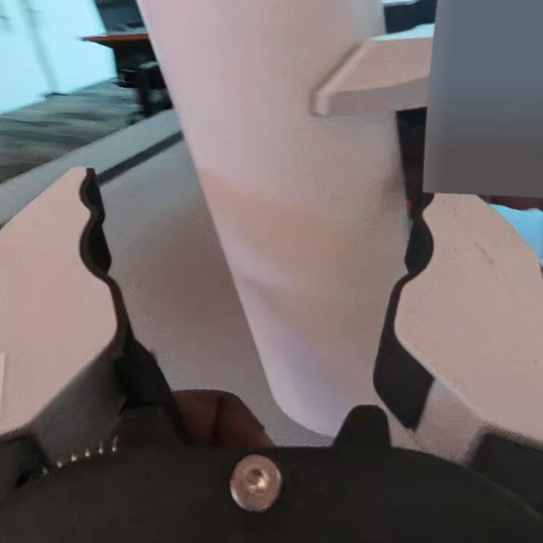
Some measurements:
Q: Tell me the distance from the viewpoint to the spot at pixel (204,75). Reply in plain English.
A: The estimated depth of the spot at pixel (204,75) from the camera is 10.3 cm.
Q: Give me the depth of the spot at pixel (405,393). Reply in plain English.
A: The spot at pixel (405,393) has a depth from the camera of 7.6 cm.
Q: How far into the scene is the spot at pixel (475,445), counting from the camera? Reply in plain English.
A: The spot at pixel (475,445) is at a depth of 6.6 cm.
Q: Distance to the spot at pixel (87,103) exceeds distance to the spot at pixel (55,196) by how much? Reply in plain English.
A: The additional distance from the camera to the spot at pixel (87,103), beyond the spot at pixel (55,196), is 401.4 cm.
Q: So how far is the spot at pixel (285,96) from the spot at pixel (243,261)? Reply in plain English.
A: Measured point to point, the spot at pixel (285,96) and the spot at pixel (243,261) are 6.0 cm apart.
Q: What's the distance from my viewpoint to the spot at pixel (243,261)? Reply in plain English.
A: The spot at pixel (243,261) lies at roughly 14.4 cm from the camera.
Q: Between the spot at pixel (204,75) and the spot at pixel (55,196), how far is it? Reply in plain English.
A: Taking depth into account, the spot at pixel (55,196) and the spot at pixel (204,75) are 4.9 cm apart.
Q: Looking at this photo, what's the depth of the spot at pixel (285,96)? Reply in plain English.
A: The spot at pixel (285,96) lies at roughly 10.2 cm from the camera.
